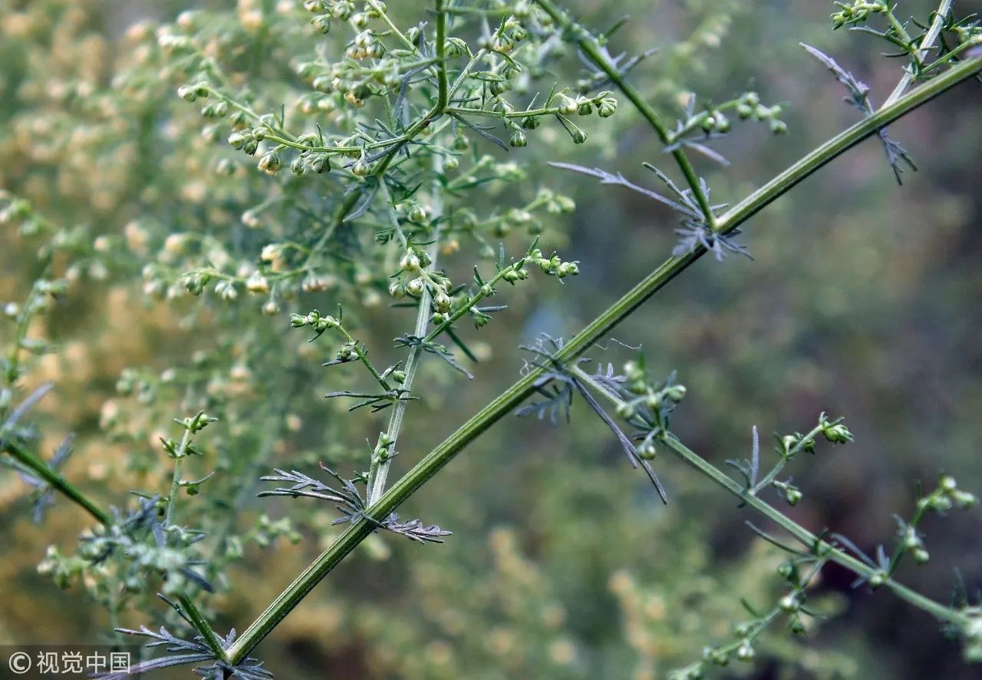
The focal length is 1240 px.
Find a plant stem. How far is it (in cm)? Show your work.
Location: (784, 519)
Opposite edges: (571, 370), (963, 623)
Apparent span = √((963 − 571)² + (623 − 370)²) = 467 px
Actual span ≈ 4.8 cm
Distance from the camera = focal length × actual span / apparent span = 1240 × 4.8 / 467 = 12.7 cm
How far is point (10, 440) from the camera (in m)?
0.118
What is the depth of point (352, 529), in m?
0.134
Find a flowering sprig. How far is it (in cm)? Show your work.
Location: (721, 123)
Opposite edges: (668, 137), (779, 106)
Apparent span = √((779 − 668)² + (137 − 106)²) = 115 px
Actual span ≈ 1.2 cm
Distance from the camera = focal length × actual span / apparent span = 1240 × 1.2 / 115 = 12.9 cm
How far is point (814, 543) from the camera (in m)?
0.130
